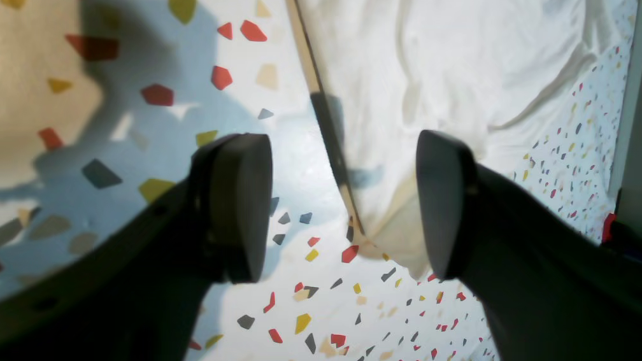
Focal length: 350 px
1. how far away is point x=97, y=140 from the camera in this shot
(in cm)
12.9 cm.
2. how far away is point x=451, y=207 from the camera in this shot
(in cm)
8.7 cm.
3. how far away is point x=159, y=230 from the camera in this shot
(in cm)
7.2 cm.
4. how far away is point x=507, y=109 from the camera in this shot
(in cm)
28.2 cm.
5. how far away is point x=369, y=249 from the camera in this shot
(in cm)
23.3 cm.
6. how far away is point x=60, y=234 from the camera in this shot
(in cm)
13.2 cm.
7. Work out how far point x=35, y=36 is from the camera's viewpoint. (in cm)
10.9 cm.
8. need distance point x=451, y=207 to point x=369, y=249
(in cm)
15.2 cm.
